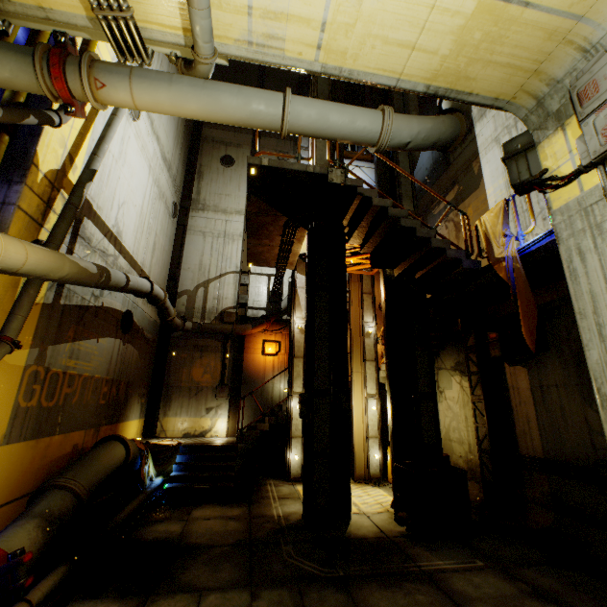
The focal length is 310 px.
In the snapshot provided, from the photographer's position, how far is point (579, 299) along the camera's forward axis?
12.3 feet

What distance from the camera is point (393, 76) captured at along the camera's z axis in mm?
4262

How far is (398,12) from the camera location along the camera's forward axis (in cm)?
356

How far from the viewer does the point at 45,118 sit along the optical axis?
5374 millimetres

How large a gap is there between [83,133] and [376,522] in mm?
11658

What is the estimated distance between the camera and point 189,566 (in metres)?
5.44

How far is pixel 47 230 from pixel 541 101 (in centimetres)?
888

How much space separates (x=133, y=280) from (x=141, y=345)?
17.5 ft

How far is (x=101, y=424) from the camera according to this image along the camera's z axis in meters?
9.15

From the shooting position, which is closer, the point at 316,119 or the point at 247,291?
the point at 316,119

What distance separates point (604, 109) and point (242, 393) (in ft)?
45.7

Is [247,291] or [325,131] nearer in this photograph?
[325,131]

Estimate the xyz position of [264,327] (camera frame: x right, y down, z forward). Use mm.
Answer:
(-1882, 1129, 14802)

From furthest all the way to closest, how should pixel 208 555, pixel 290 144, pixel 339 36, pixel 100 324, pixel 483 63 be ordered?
pixel 290 144 → pixel 100 324 → pixel 208 555 → pixel 483 63 → pixel 339 36

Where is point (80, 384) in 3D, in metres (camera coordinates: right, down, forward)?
(-5.70, 2.07, 7.85)

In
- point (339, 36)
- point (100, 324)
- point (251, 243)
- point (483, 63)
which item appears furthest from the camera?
point (251, 243)

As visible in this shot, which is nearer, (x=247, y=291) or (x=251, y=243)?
(x=251, y=243)

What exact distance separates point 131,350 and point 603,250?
12402 mm

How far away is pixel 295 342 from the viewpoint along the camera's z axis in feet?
41.6

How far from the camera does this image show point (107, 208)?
857 centimetres

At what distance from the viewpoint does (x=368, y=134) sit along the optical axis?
4540 millimetres

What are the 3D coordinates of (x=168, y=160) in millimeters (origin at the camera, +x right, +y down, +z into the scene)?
(-6028, -6366, 13725)

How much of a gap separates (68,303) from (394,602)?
8.49m
